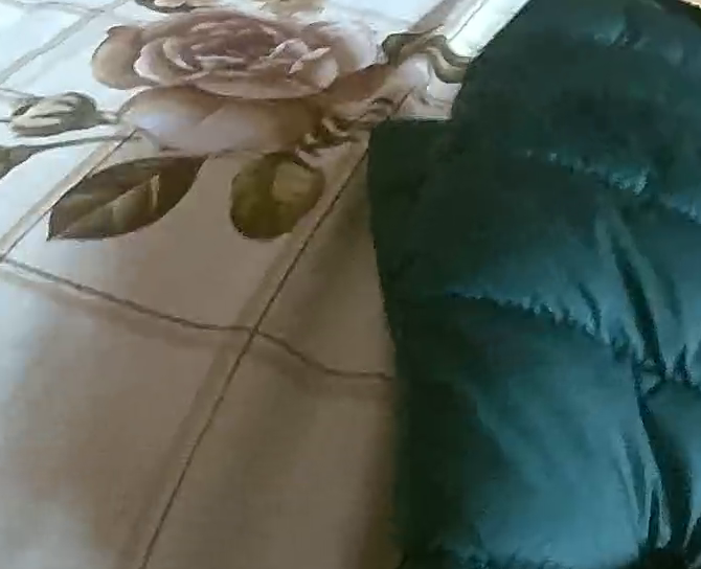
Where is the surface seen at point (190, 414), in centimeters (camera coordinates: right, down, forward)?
(-4.6, 3.4, 17.7)

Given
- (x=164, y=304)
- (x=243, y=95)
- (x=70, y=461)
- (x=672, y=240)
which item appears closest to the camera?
(x=672, y=240)

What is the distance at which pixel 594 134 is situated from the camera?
14.3cm

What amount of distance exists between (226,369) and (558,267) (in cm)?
10.8

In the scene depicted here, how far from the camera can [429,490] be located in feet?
0.32

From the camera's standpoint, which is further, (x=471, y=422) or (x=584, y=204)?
(x=584, y=204)

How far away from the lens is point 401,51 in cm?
36.4

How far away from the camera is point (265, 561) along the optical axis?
0.15m

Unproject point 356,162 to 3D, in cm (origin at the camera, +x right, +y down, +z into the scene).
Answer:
(0.1, -5.1, 27.1)

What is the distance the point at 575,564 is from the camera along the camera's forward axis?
91mm

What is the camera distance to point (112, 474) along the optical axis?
0.529 ft

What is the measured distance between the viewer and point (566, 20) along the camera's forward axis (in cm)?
19.5

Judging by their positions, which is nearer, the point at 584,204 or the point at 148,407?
the point at 584,204

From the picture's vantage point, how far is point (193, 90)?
0.30 meters

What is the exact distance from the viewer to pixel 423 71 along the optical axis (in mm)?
348

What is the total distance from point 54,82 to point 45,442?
0.21 metres

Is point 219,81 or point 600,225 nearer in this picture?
point 600,225

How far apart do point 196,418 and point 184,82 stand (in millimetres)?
195

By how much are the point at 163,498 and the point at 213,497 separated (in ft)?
0.04

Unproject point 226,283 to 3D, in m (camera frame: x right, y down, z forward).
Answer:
(-0.042, -0.001, 0.214)

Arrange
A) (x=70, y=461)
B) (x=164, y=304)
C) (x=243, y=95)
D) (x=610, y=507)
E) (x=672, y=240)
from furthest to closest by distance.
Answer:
(x=243, y=95)
(x=164, y=304)
(x=70, y=461)
(x=672, y=240)
(x=610, y=507)

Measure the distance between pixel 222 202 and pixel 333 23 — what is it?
0.629 ft
